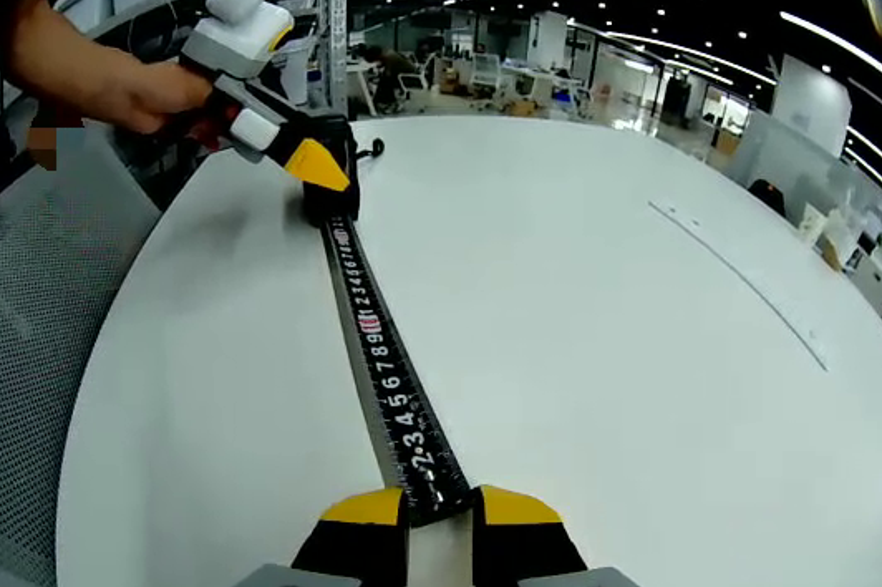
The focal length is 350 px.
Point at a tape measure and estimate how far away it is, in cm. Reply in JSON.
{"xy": [402, 423], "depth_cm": 13.2}
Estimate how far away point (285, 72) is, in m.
0.853
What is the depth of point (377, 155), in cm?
39.7
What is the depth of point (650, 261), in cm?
26.2
